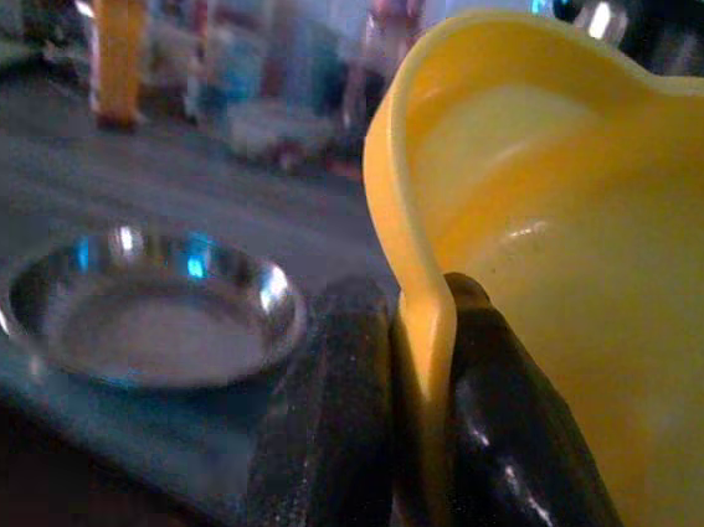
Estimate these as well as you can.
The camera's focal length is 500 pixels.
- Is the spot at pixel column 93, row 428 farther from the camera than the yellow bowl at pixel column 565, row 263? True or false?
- True
